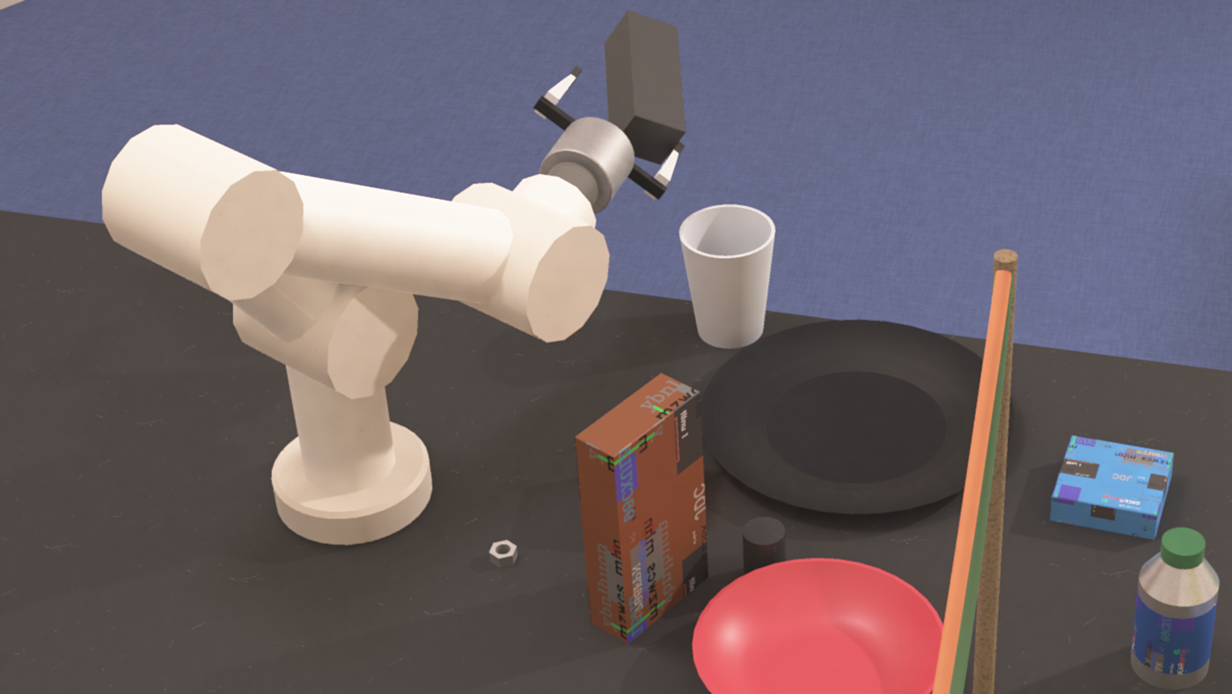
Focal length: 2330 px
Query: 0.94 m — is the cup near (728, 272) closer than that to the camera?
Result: no
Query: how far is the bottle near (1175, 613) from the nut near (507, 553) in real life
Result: about 0.52 m
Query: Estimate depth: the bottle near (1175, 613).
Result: about 1.64 m
